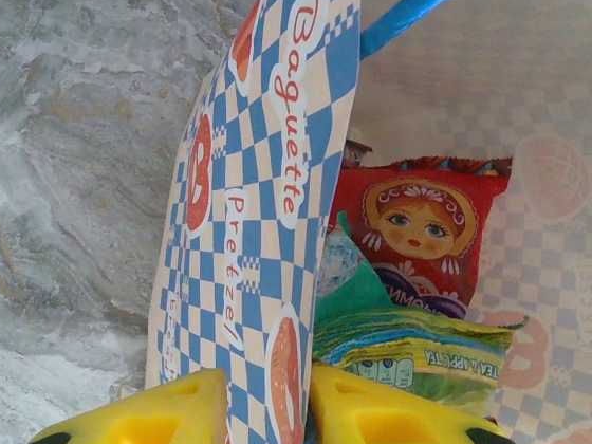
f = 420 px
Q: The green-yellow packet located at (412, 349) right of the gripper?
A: yes
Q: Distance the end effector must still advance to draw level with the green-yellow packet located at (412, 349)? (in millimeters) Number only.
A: 66
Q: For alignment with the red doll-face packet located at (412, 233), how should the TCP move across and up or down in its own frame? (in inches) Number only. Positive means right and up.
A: [3.4, -1.3]
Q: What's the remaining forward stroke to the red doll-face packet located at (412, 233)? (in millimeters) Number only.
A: 152
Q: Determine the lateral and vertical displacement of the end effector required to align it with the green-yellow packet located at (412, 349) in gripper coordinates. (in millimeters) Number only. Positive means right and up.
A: [62, -46]
